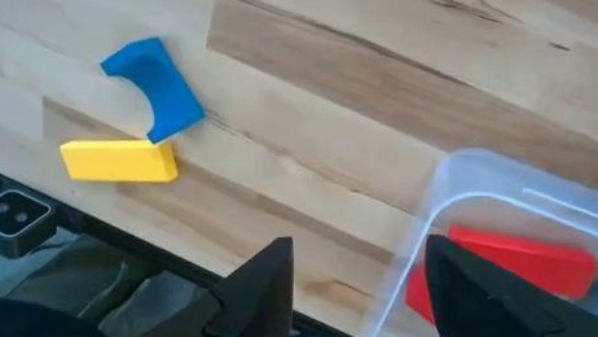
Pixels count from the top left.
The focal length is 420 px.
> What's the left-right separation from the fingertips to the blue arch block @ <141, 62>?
About 12.7 cm left, I think.
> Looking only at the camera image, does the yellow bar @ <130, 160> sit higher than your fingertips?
Yes.
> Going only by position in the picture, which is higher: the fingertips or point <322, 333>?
The fingertips are higher in the picture.
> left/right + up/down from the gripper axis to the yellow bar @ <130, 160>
You'd move 15.5 cm left and 3.9 cm down.
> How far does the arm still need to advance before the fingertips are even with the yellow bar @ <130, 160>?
Estimated 20.3 cm.
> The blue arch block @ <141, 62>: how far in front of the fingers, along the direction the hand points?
I'd say 18.1 cm.
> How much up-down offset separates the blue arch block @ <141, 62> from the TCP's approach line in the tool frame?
I'd say 3.3 cm up.
